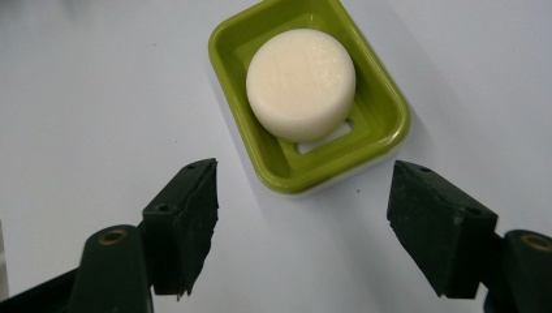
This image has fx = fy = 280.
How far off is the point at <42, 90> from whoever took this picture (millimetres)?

259 millimetres

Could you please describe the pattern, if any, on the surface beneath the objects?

The surface is plain, with only a few tiny dark specks.

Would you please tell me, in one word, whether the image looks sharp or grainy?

Grainy

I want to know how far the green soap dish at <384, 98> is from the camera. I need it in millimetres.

164 millimetres

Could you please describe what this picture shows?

A round, cream-white bar of soap sits in a green dish on a plain white surface, with two dark gripper fingers in the foreground.

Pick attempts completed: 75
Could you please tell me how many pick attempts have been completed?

75 pick attempts

